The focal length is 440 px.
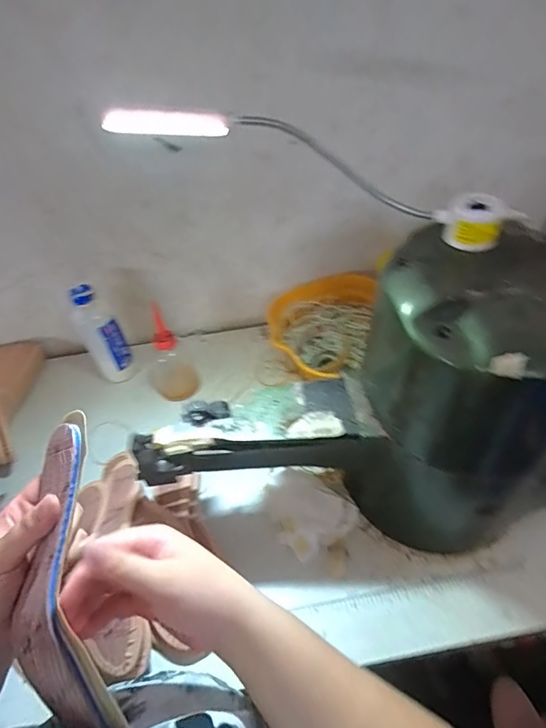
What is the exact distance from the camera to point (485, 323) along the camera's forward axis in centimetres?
31.9

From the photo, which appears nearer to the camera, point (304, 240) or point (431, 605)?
point (431, 605)

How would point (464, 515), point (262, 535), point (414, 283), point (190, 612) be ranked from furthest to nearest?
point (262, 535), point (464, 515), point (414, 283), point (190, 612)

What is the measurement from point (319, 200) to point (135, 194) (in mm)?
272

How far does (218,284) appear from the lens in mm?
746

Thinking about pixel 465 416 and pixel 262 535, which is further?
pixel 262 535

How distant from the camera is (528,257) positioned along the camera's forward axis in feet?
1.156

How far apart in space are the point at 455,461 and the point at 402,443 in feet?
0.157

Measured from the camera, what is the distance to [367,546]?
53.6 centimetres

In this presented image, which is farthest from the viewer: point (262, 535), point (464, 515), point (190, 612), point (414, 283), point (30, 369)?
point (30, 369)

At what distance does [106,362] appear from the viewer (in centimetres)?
68.8

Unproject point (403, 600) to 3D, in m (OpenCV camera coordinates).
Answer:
(0.147, 0.265, 0.494)

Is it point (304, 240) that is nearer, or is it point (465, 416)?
point (465, 416)

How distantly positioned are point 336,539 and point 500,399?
28.1 centimetres

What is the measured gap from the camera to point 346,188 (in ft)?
2.161

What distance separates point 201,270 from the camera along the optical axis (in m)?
0.716

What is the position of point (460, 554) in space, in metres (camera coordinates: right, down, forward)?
(0.222, 0.226, 0.521)

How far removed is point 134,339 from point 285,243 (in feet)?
1.016

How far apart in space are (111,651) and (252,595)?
0.236 meters

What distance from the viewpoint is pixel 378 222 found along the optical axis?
70.2cm

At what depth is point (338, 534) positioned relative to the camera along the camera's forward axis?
21.43 inches

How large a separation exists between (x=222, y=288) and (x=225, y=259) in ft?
0.184

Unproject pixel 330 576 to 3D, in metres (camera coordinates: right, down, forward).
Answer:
(0.068, 0.250, 0.518)
